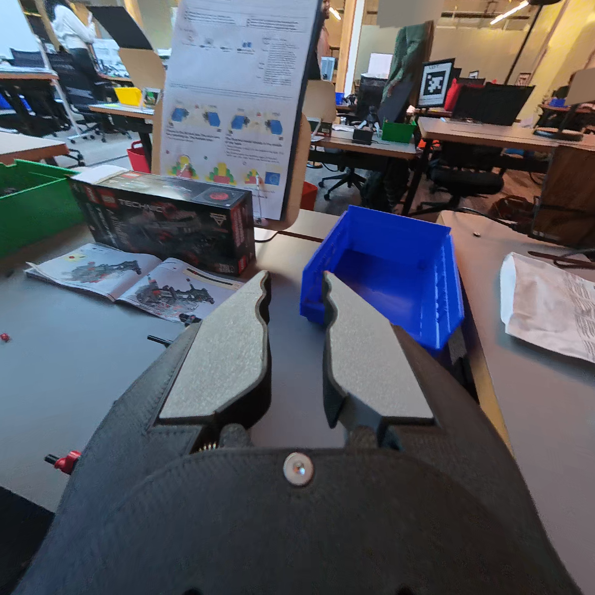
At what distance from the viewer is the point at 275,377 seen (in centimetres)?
34.3

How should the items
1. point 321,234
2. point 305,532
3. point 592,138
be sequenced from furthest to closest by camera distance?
1. point 592,138
2. point 321,234
3. point 305,532

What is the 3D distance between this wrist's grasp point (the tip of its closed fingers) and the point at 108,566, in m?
0.130

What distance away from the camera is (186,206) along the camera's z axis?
423 millimetres

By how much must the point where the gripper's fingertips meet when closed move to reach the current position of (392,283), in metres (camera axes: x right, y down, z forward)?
(0.199, -0.015, 0.368)

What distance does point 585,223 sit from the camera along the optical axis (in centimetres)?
52.1

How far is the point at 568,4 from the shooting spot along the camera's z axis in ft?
13.279

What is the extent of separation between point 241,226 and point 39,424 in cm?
37.5

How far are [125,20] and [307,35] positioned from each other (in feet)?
6.055

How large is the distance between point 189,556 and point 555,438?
0.344m

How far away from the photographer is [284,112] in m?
0.495

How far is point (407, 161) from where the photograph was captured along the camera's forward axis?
5.937ft

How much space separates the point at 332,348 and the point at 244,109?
590mm

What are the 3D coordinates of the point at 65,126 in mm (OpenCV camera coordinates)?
(-2678, -1972, 2886)

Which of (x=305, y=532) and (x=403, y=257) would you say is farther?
(x=403, y=257)

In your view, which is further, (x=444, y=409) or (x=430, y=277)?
(x=430, y=277)

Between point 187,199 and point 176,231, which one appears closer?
point 187,199

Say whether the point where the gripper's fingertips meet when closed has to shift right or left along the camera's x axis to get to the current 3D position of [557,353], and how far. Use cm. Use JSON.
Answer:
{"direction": "right", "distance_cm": 33.2}

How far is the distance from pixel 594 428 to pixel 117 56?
22.730ft

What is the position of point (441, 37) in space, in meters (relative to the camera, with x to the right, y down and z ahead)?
(2.642, -4.769, 4.581)

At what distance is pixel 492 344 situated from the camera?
324mm

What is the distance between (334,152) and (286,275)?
5.129 ft

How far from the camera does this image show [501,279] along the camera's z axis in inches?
16.43

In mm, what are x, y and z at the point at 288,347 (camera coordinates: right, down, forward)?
(-13, 76, 381)

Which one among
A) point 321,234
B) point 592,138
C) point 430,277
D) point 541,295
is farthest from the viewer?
point 592,138

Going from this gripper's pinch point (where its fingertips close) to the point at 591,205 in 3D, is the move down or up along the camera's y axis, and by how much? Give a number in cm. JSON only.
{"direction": "up", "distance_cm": 17.8}

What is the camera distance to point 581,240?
522mm
